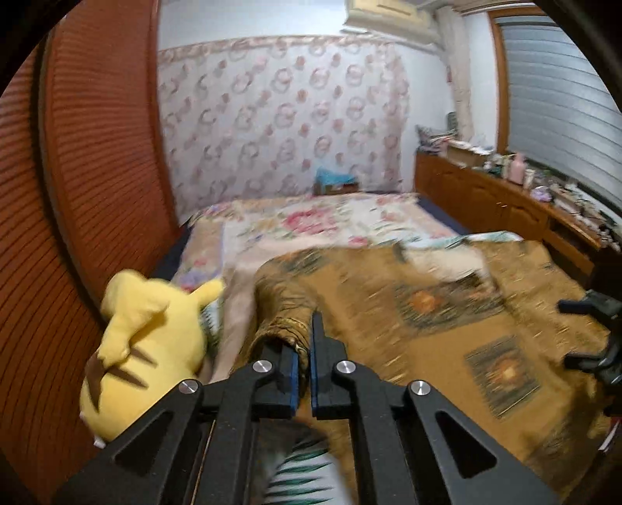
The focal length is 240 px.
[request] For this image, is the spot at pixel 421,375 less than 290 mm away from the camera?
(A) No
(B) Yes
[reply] (B) Yes
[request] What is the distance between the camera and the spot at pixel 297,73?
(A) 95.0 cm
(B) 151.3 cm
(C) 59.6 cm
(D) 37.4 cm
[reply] (B) 151.3 cm
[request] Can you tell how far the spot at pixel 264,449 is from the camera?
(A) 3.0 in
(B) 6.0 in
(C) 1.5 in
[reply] (B) 6.0 in
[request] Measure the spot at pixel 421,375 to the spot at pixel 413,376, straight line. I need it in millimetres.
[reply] 10 mm
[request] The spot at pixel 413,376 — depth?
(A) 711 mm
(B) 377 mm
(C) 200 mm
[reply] (C) 200 mm
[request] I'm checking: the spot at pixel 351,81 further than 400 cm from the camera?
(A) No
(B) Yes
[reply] (A) No
